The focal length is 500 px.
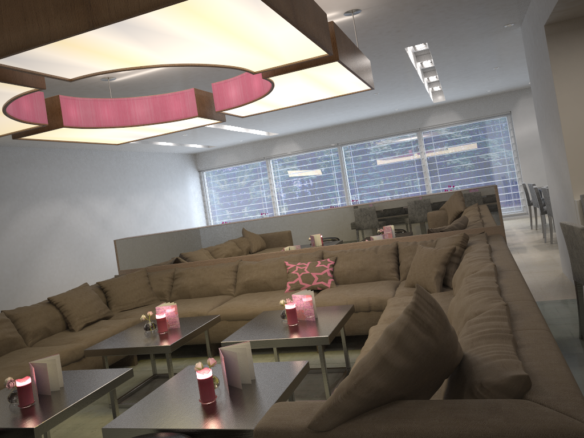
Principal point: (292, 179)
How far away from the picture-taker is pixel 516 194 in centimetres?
1009

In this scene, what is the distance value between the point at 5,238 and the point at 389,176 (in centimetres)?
728

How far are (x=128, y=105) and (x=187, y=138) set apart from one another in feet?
18.1

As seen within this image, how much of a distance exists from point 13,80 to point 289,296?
251cm

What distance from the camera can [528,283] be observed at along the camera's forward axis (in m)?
4.79

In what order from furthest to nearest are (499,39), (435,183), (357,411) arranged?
(435,183)
(499,39)
(357,411)

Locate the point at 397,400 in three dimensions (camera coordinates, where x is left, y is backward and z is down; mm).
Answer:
(-279, -1330, 584)

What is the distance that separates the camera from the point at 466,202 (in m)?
4.13

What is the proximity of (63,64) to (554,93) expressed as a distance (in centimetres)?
351

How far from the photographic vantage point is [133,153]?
32.8 ft

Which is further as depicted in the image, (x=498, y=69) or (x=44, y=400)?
(x=498, y=69)

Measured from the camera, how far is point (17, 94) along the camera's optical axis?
8.25ft

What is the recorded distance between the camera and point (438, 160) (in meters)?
10.6

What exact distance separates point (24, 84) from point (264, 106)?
1923 mm

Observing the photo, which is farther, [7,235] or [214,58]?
[7,235]

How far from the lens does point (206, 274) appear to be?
458 centimetres

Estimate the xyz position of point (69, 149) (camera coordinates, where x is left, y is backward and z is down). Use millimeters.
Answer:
(3704, -8385, -502)

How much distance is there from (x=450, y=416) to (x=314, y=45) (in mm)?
1789

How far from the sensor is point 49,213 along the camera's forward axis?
25.6 feet

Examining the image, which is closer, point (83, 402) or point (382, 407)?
point (382, 407)

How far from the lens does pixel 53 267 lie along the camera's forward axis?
25.2ft

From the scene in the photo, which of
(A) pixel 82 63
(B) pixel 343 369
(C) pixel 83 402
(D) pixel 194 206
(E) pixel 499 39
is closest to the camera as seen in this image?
(A) pixel 82 63

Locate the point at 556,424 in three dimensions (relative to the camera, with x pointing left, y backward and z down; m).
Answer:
(-0.57, -1.09, 0.53)
